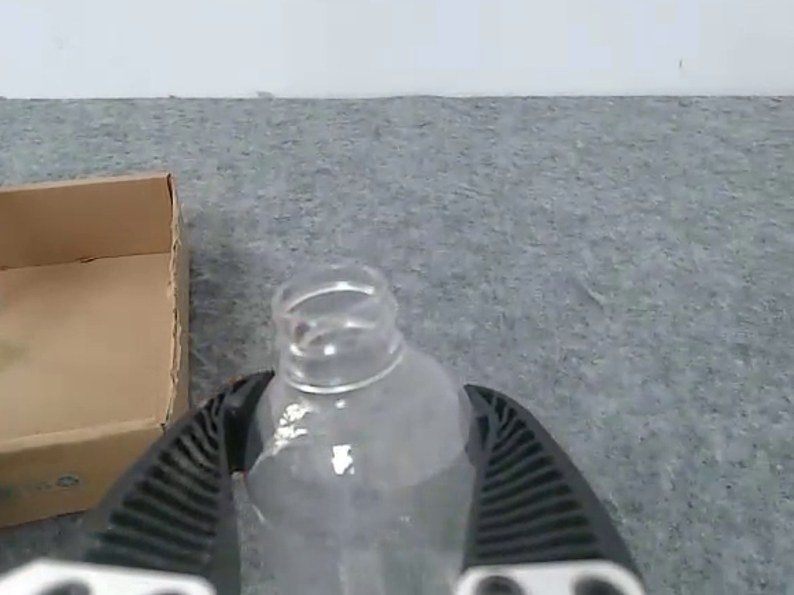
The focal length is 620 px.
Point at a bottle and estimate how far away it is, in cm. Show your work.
Position in the image: (359, 481)
Edge pixels: (254, 430), (473, 430)
Apparent span = 473 - 254 = 219 px
Real span ~ 4.1 cm
Depth = focal length * real span / apparent span = 620 * 4.1 / 219 = 11.6 cm
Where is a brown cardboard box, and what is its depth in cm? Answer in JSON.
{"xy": [82, 258], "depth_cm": 35.0}
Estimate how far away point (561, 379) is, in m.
0.31
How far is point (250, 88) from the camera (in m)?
0.49
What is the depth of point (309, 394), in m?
0.12
